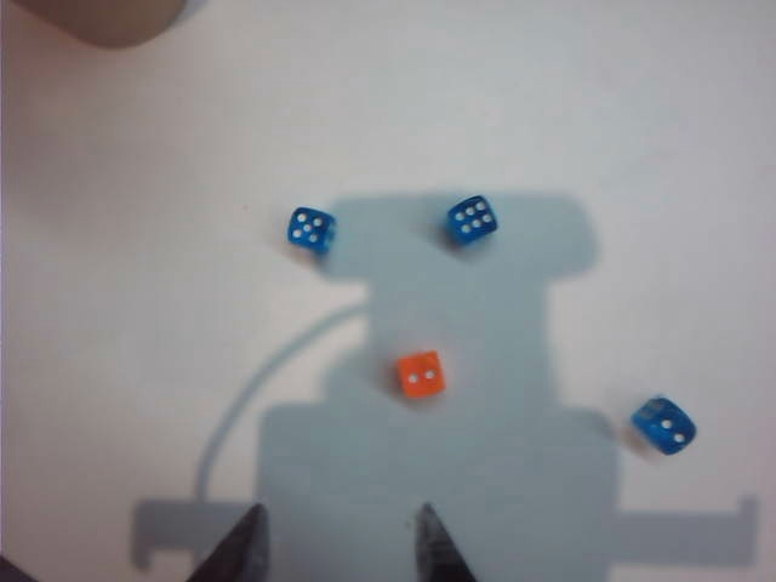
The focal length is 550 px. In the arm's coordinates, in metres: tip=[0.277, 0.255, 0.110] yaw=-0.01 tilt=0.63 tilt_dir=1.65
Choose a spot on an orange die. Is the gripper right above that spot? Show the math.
Orange die: at (421, 375)
Where the gripper would land: (384, 429)
Gap right in the picture ≈ 0.011 m
Gap up in the picture ≈ 0.018 m
Picture right, in the arm's axes = (cos(yaw), sin(yaw)) = (cos(-0.01), sin(-0.01)) = (1.000, -0.010)
Picture up, in the arm's axes = (-sin(yaw), cos(yaw)) = (0.010, 1.000)
Move = gap right × picture right + gap up × picture up = 0.011 × (1.000, -0.010) + 0.018 × (0.010, 1.000) = (0.011, 0.018) m
Goal = tip + move = (0.277, 0.255) + (0.011, 0.018) = (0.288, 0.273) m
Distance to move = √(0.011² + 0.018²) = 0.021 m
Lined up (within 0.02 m)? 0.021 ≥ 0.02, so no
